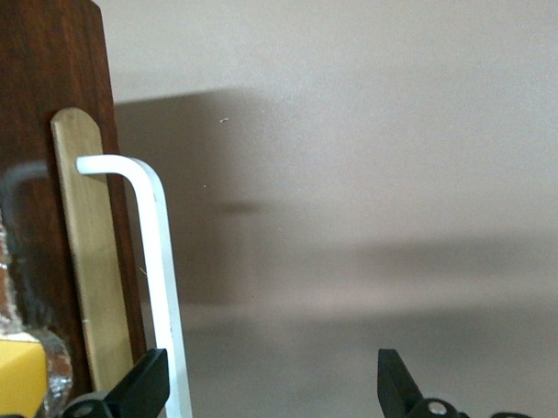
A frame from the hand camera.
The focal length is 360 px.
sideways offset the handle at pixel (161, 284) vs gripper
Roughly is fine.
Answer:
Left by 0.04 m.
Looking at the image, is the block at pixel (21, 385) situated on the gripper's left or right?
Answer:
Left.
